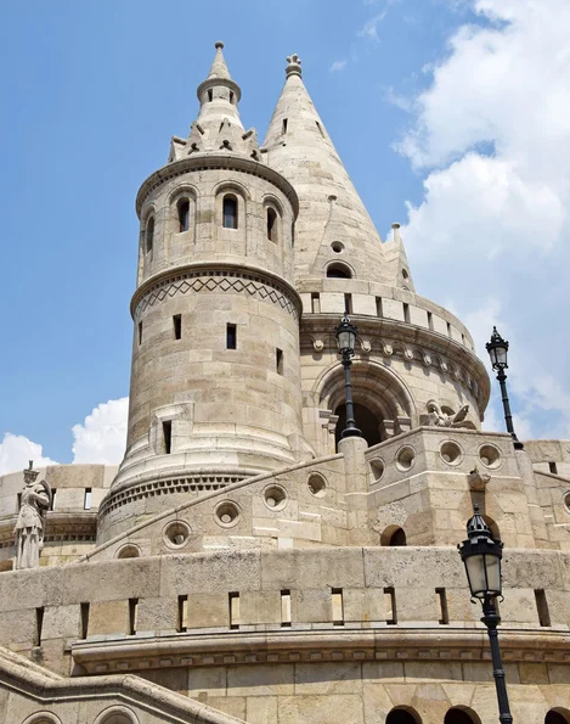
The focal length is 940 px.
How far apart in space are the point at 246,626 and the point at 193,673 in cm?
86

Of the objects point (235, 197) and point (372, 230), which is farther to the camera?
point (372, 230)

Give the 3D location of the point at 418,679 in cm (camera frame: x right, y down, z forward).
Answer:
(165, 391, 1159)

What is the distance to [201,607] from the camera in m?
12.0

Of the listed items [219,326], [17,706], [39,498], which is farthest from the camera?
[219,326]

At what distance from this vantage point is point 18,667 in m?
10.5

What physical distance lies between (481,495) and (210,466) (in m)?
5.24

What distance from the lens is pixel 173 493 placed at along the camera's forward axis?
17939 millimetres

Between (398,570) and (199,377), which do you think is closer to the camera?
(398,570)

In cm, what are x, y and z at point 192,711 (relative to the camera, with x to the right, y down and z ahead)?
(-95, 360, 971)

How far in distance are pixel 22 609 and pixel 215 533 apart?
410cm

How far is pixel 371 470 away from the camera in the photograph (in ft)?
56.0

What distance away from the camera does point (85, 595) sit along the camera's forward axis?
1230 centimetres

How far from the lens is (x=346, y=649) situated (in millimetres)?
11612

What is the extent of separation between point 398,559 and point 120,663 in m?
3.78

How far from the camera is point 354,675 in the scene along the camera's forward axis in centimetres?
1155

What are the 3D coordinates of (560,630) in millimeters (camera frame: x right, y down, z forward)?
(3530, 3437, 12034)

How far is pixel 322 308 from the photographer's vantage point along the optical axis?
24.2 meters

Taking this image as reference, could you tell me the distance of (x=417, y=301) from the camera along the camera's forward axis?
84.5 ft

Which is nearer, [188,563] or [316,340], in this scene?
[188,563]

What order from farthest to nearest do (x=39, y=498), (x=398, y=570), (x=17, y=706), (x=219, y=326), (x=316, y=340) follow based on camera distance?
(x=316, y=340)
(x=219, y=326)
(x=39, y=498)
(x=398, y=570)
(x=17, y=706)

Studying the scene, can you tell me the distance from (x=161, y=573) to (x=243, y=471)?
5.88 metres

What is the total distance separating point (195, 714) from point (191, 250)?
42.2 ft
